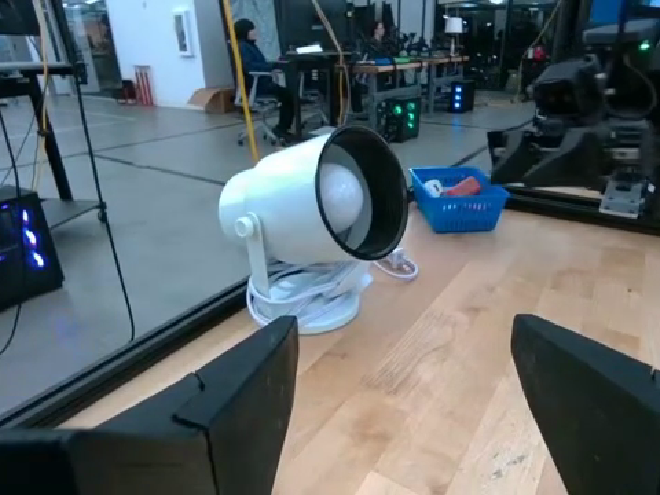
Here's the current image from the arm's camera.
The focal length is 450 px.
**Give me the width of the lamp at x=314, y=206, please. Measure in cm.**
14.3

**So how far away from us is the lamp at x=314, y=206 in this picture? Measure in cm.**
32.0

